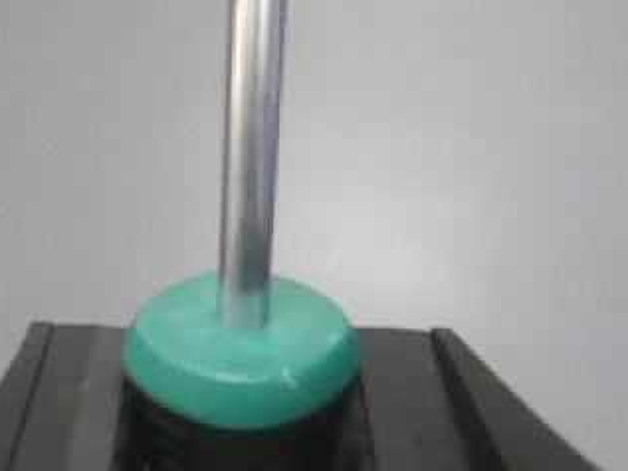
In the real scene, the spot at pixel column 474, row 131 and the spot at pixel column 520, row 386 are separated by 0.45 m, point to point.
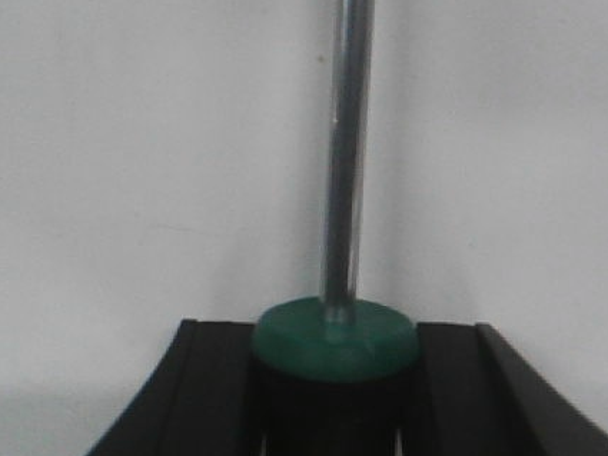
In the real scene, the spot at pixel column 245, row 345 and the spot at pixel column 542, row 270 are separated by 0.05 m, point to point.
